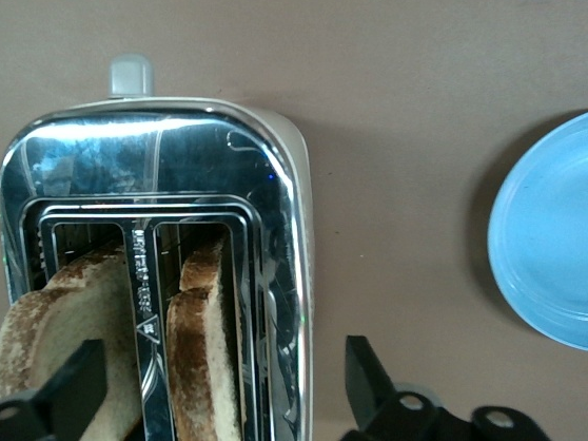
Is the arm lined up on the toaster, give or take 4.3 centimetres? no
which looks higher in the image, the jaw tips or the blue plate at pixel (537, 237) The blue plate at pixel (537, 237) is higher in the image.
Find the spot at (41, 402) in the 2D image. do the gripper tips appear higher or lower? The gripper tips are higher in the 2D image.
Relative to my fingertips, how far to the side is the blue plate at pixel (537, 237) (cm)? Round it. That's 24 centimetres right.
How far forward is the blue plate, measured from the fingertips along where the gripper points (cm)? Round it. 17 centimetres.
